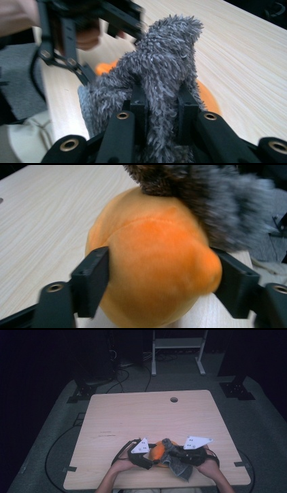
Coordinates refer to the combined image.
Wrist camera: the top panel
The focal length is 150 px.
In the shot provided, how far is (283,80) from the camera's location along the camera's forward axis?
283mm

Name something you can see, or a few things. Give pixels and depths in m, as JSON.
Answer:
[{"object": "grey fuzzy cloth", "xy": [165, 68], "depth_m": 0.080}]

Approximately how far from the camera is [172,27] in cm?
8.4

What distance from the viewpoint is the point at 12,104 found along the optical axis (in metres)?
0.953

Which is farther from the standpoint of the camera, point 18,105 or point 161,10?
point 18,105

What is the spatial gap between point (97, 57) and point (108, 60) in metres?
0.025

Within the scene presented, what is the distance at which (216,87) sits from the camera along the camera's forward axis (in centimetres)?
26.6

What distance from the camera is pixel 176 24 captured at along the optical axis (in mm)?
84

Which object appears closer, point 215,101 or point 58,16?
point 58,16

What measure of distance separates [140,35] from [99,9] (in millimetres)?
54

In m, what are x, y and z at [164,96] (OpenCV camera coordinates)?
(0.011, 0.008, 0.078)

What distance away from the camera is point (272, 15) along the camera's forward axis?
1.413 m

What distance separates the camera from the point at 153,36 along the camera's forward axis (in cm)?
8.6

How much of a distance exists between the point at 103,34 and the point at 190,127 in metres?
0.341

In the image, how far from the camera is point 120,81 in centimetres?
9.2

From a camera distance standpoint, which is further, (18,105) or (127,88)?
(18,105)

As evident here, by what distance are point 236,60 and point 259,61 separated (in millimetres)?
49

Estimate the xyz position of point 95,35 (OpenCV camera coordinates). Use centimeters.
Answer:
(-6.4, -6.3, 19.8)
